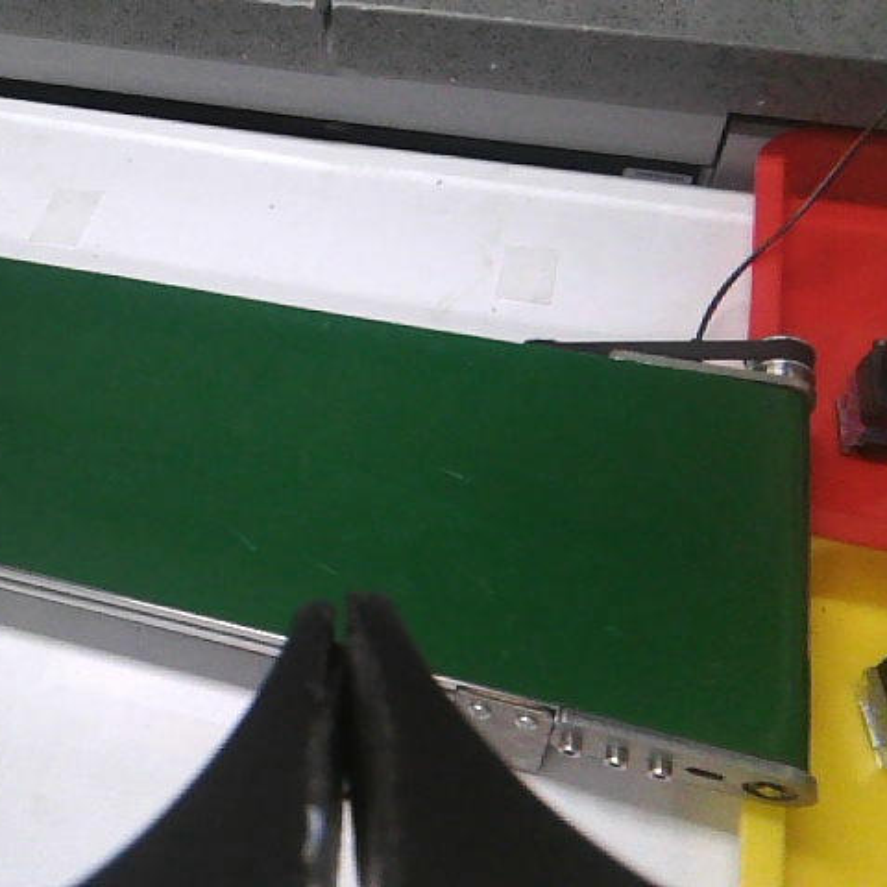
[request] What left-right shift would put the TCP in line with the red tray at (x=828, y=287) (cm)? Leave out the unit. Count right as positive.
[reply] +24.6
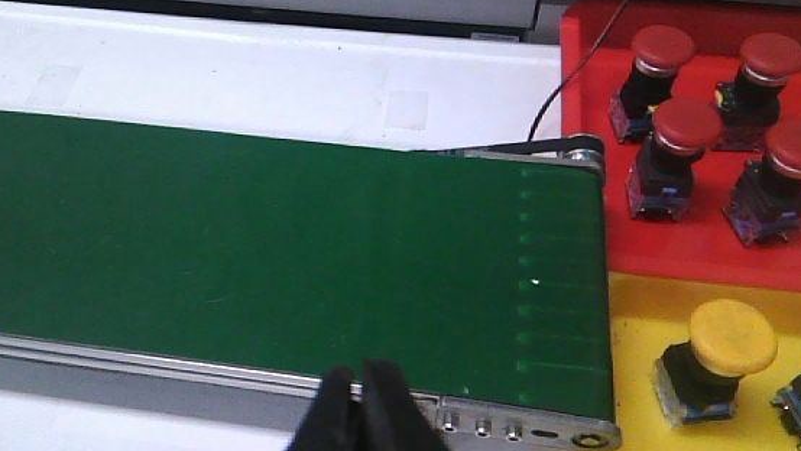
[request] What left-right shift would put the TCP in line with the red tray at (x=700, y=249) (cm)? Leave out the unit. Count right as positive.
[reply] +21.0
